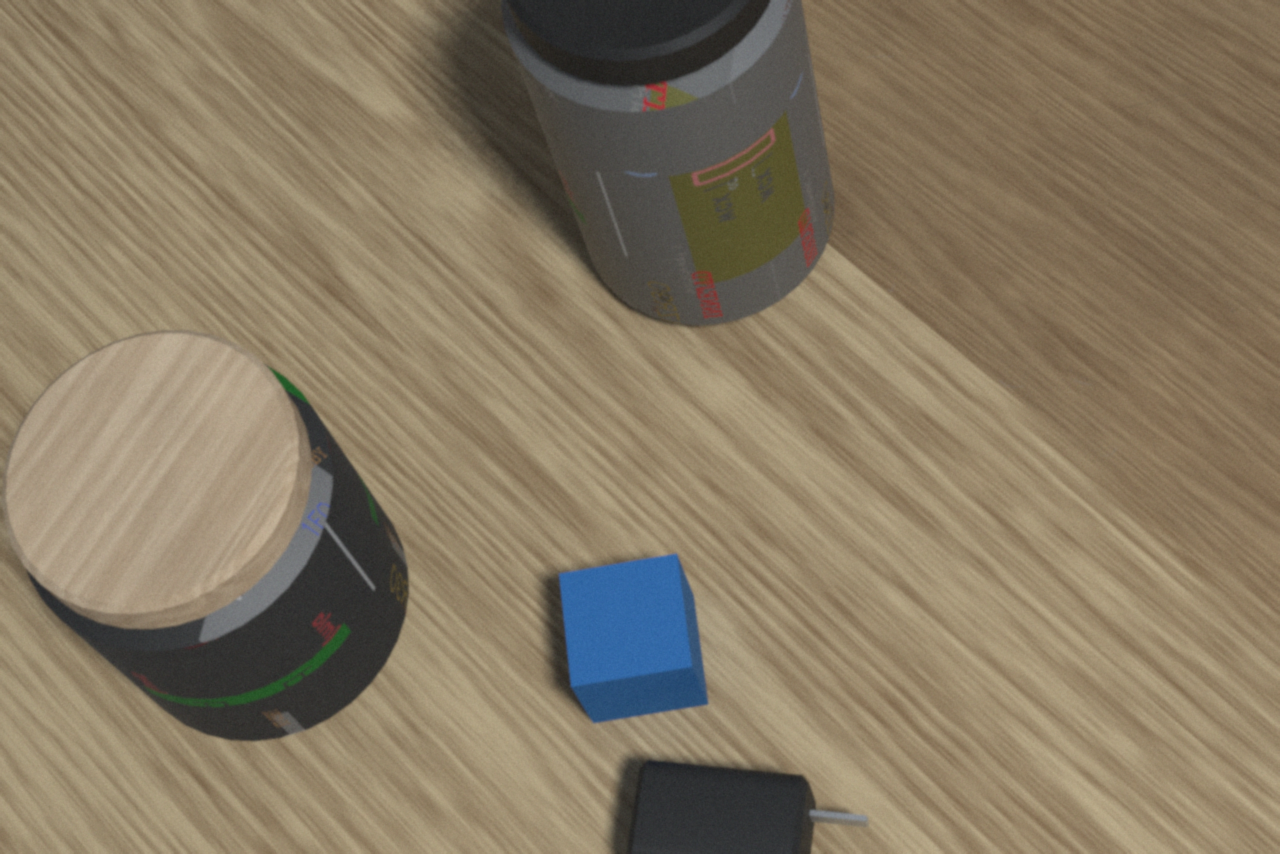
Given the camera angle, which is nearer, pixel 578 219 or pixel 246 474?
pixel 246 474

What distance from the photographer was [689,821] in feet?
1.913

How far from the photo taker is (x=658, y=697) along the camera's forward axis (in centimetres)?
61.5

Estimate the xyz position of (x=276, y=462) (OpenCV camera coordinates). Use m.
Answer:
(-0.089, 0.009, 0.561)

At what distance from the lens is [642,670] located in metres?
0.598

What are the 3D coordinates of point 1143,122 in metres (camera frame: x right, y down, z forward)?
(0.150, -0.091, 0.679)

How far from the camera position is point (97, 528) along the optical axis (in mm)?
561

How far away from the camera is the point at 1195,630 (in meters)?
0.611

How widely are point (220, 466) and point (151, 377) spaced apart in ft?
0.108

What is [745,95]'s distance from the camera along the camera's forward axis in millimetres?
572

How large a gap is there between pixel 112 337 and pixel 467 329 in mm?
113

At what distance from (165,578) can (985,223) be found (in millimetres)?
267

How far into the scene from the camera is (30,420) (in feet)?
1.893

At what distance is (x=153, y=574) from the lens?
553mm

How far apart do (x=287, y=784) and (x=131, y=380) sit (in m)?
0.129

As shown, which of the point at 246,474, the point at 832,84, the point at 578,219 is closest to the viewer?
the point at 246,474

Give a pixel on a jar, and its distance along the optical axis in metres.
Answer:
(206, 535), 0.555 metres

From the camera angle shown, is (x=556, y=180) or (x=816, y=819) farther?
(x=556, y=180)
